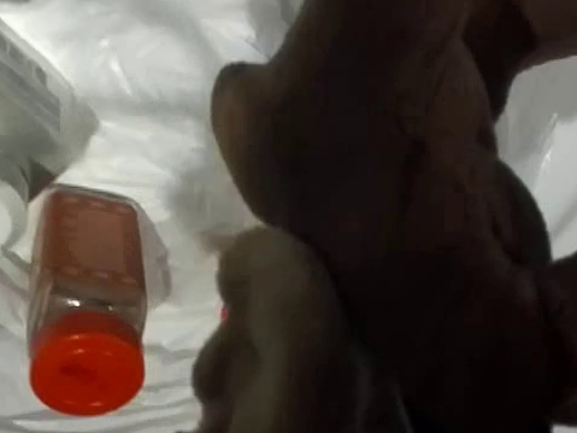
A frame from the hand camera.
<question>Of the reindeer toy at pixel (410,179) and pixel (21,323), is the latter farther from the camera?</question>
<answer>Yes</answer>
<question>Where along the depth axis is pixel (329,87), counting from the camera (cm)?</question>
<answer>15.7cm</answer>
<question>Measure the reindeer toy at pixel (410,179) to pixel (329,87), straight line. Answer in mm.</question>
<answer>22mm</answer>
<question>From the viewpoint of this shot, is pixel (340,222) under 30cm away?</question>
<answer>Yes</answer>
